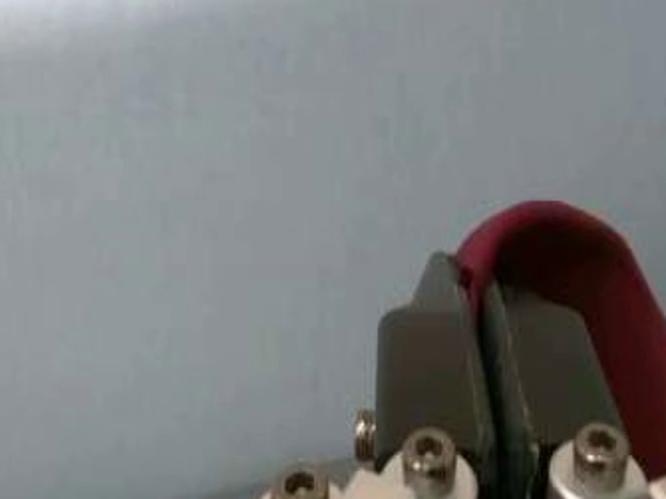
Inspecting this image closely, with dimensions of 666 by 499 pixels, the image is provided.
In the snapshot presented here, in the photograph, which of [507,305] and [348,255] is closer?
[507,305]

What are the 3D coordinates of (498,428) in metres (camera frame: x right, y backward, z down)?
(0.028, -0.104, 0.022)

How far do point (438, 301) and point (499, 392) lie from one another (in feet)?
0.078

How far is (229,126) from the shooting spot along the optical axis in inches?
21.22

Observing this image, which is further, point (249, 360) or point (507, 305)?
point (249, 360)

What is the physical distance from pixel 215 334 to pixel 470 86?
279mm

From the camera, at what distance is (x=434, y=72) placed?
21.21 inches

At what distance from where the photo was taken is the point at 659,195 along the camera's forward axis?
59.3 cm

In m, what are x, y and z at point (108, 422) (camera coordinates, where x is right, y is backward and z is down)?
(-0.205, -0.615, 0.121)

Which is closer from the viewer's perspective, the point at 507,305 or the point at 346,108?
the point at 507,305

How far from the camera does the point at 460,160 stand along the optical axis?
1.854 ft

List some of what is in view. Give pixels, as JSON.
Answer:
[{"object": "red cloth", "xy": [587, 297]}]

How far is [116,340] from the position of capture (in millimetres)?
589

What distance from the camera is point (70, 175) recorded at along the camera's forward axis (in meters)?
0.540

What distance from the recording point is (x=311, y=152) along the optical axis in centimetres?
55.1

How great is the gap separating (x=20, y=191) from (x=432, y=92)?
1.101 ft

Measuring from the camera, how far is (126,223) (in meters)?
0.557

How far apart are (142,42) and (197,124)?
6.0cm
